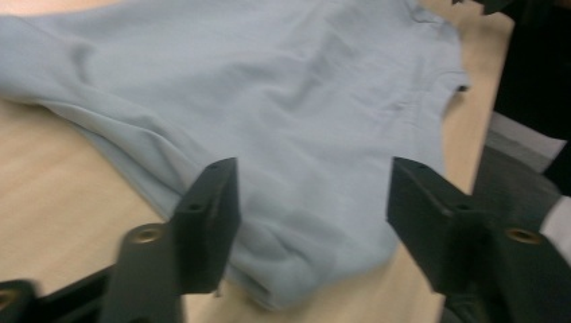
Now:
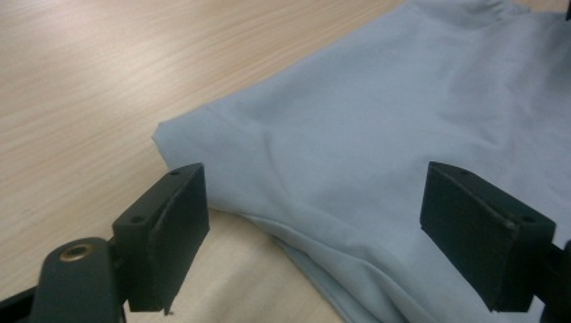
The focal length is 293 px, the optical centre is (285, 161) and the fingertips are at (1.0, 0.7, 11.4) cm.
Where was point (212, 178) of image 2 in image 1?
[1, 67]
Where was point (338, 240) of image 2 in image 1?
[124, 114]
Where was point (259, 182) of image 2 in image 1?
[54, 71]
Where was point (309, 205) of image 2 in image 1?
[106, 92]
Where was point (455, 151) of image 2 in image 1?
[266, 61]
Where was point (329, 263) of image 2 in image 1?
[115, 134]
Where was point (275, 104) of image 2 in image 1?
[104, 25]
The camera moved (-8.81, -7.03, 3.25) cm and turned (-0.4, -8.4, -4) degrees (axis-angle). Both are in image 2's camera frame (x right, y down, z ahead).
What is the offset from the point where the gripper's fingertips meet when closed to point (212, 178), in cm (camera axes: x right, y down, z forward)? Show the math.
Match in image 1: (1, 67)
Lens distortion: small
Corrected for the turn = (1, 67) rotated by (0.4, 8.4, 4) degrees = (80, 60)
Parallax in x = 80 - 212 = -132 px
Pixels from centre = 80 - 285 = -205 px
Depth = (focal length × move right - pixels from centre × move ahead) / parallax = (293 × (-8.81) - (-205) × 3.25) / (-132) = (-2581.33 - (-666.25)) / (-132) = -1915.08 / (-132) = 14.5 cm
Right of the camera = (x - centre x) × depth / focal length = (212 - 285) × 14.5 / 293 = -3.6 cm
Down from the camera = (y - centre y) × depth / focal length = (178 - 161) × 14.5 / 293 = 0.8 cm
From the fingertips = (right, down, depth) - fingertips = (-3.6, 0.8, 14.5) - (1.0, 0.7, 11.4) = (-4.6, 0.1, 3.1) cm
Between the fingers? no
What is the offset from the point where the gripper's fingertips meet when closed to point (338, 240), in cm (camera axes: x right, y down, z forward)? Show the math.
Match in image 1: (124, 114)
Lens distortion: small
Corrected for the turn = (124, 114) rotated by (0.4, 8.4, 4) degrees = (179, 106)
Parallax in x = 179 - 338 = -159 px
Pixels from centre = 179 - 285 = -106 px
Depth = (focal length × move right - pixels from centre × move ahead) / parallax = (293 × (-8.81) - (-106) × 3.25) / (-159) = (-2581.33 - (-344.5)) / (-159) = -2236.83 / (-159) = 14.1 cm
Right of the camera = (x - centre x) × depth / focal length = (338 - 285) × 14.1 / 293 = 2.6 cm
Down from the camera = (y - centre y) × depth / focal length = (240 - 161) × 14.1 / 293 = 3.8 cm
From the fingertips = (right, down, depth) - fingertips = (2.6, 3.8, 14.1) - (1.0, 0.7, 11.4) = (1.6, 3.1, 2.7) cm
Between the fingers? no
